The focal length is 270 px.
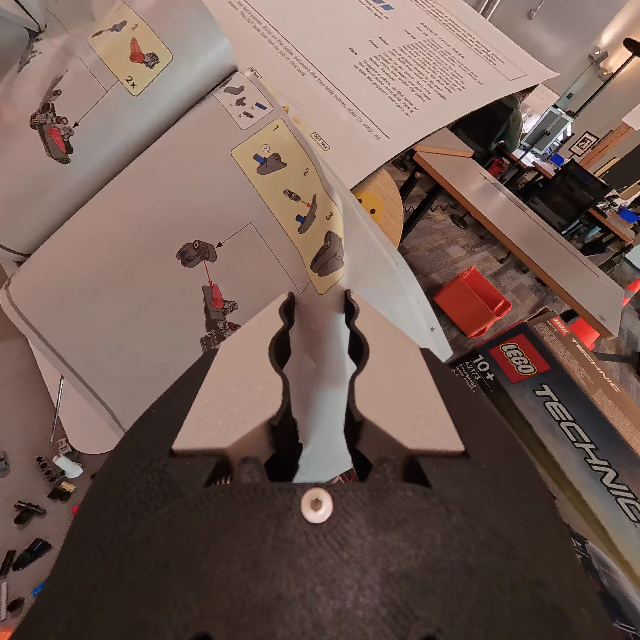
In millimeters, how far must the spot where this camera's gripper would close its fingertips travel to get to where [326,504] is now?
113

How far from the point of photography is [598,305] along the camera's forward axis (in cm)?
119.2

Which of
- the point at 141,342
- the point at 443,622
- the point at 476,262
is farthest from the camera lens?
the point at 476,262

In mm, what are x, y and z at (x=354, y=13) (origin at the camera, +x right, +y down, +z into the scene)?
(26, -228, 200)

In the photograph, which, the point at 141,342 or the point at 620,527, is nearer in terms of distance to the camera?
the point at 141,342

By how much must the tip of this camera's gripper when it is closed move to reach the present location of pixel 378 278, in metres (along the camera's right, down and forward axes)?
(0.033, -0.009, 0.002)

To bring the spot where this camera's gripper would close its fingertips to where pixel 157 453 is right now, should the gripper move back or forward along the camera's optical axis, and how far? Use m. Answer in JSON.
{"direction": "back", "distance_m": 0.091}

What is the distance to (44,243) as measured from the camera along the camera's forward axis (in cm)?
16.2

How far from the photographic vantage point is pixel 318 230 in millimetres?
148

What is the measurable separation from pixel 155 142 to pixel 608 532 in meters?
0.457

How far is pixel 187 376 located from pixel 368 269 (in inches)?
4.26

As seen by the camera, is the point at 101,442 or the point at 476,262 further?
the point at 476,262

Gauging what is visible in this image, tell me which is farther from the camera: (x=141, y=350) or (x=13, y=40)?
(x=13, y=40)

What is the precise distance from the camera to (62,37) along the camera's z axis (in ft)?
0.698

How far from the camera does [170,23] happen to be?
0.480ft

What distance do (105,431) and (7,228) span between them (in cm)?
22.3

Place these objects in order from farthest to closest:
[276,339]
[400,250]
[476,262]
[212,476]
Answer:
[476,262] → [400,250] → [276,339] → [212,476]

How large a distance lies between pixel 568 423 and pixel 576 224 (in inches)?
139.68

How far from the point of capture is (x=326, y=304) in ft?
0.499

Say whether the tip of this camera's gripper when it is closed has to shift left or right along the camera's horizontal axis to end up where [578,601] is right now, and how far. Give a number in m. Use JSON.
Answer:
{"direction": "right", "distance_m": 0.040}

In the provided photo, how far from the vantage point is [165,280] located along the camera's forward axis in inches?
5.80

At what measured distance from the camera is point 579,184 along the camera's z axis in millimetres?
2453

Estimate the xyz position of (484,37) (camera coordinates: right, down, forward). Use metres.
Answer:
(0.130, -0.222, 0.212)

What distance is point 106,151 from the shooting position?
0.527 feet

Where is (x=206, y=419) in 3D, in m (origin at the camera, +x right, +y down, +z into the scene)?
(-0.029, 0.025, 0.069)

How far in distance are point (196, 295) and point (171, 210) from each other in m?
0.049

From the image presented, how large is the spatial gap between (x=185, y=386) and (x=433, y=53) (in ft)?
0.885
